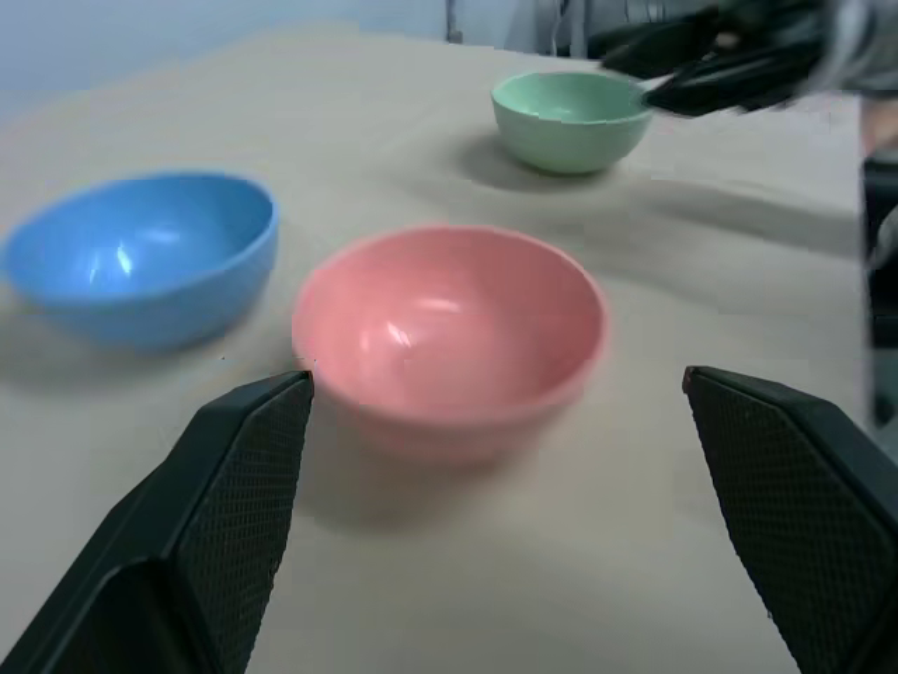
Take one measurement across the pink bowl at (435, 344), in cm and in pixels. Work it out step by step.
True size: about 12.8 cm
Opposite edges: (295, 344), (604, 344)
Size in pixels = 604 - 295 = 309 px
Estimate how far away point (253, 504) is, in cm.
7.4
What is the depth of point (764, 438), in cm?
7.8
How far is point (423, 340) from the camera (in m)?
0.282
